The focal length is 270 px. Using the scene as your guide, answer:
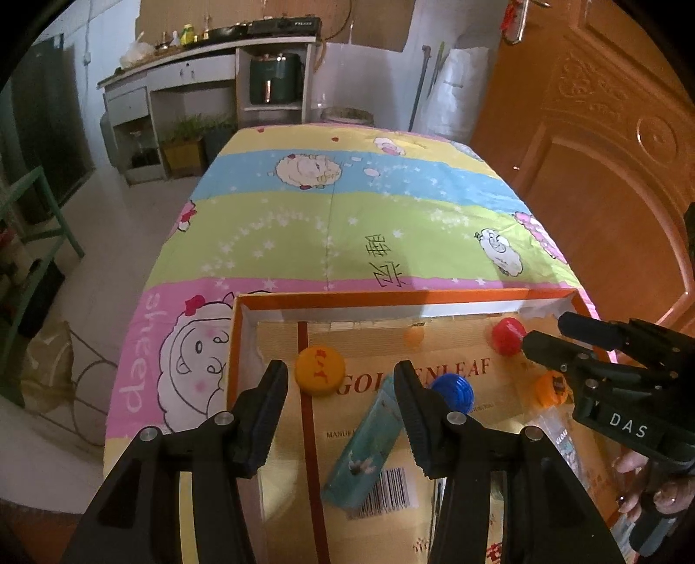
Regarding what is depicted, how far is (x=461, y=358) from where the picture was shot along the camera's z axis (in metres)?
0.173

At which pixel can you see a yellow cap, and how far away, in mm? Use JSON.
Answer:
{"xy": [320, 370], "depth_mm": 146}

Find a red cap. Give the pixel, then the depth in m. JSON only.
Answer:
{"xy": [507, 335], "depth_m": 0.176}

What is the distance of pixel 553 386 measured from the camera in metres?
0.149

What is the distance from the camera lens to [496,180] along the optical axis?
38.9cm

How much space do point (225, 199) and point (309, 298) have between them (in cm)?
19.2

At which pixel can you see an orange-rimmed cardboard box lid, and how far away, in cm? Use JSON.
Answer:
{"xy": [391, 299], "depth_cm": 16.5}

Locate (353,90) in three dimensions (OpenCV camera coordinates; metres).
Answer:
(0.065, -1.296, 1.308)

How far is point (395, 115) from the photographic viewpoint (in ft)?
4.767

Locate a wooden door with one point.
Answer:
(599,143)

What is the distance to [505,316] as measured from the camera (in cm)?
19.8

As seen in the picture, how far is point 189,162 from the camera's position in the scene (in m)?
1.162

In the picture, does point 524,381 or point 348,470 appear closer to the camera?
point 348,470

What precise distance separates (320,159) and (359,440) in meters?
0.343

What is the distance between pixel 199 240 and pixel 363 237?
15.5 centimetres

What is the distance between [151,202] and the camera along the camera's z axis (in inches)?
43.81

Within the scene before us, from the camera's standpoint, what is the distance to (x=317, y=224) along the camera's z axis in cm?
24.6

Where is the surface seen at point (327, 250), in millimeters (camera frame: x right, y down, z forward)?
(-14, -39, 225)

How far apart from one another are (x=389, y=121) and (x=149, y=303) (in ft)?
5.979

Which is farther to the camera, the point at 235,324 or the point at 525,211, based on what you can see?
the point at 525,211

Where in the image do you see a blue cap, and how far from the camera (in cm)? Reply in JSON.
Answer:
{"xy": [454, 390], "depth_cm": 14.3}

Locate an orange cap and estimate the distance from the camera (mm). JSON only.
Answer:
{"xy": [551, 387], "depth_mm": 149}

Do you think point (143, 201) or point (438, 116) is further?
point (143, 201)
